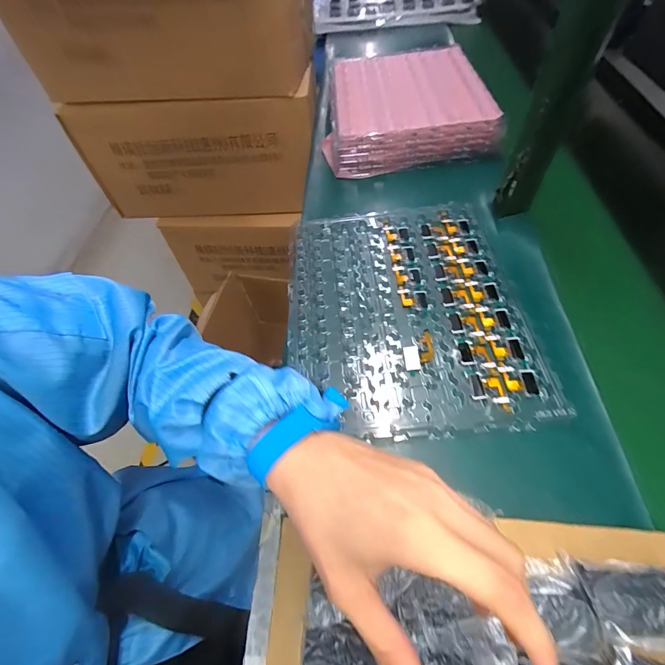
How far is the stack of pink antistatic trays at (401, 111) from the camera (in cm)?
72.5
